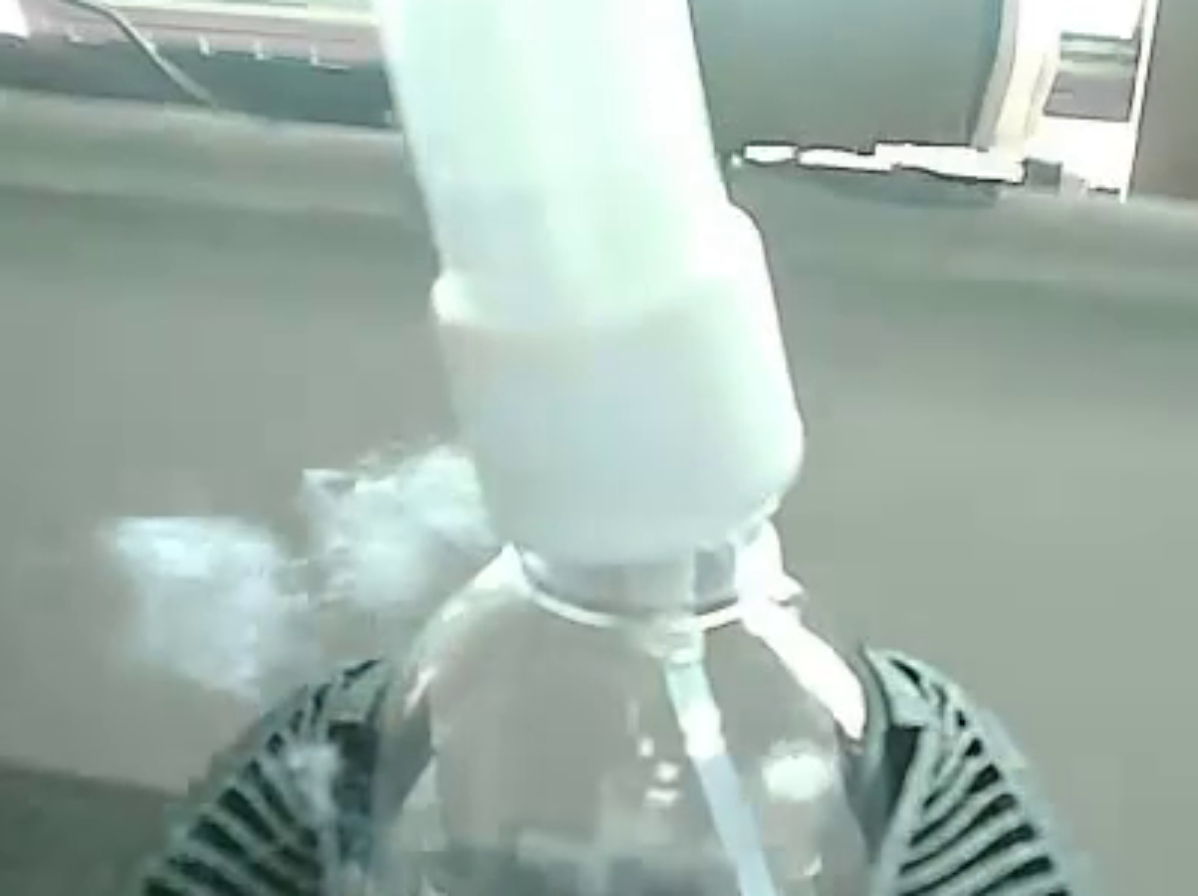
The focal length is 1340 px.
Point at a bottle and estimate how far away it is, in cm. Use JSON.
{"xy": [625, 852], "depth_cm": 10.2}
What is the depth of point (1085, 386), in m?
0.444
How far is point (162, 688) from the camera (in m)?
0.530
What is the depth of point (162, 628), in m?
0.526
